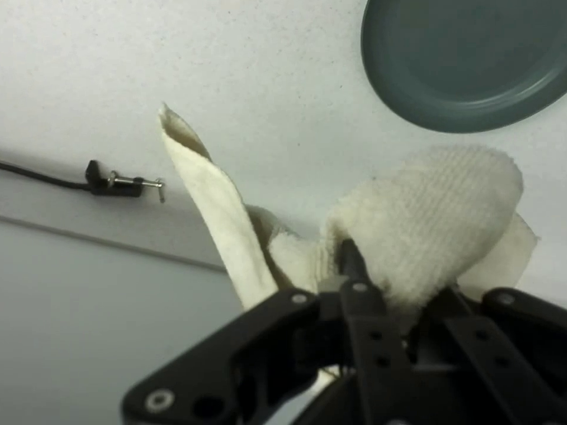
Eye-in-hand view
Q: If I drew a straight line from the surface at (104, 213) to the surface at (114, 100), how long would it be (millimetres)? Return JSON.
A: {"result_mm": 200}
Q: What's the 3D distance the surface at (159, 324) to the surface at (83, 376) (millimetres)? Return JSON.
A: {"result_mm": 114}
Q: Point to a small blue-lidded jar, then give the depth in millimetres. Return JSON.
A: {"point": null, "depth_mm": null}
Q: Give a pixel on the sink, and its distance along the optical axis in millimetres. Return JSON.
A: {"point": null, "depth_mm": null}
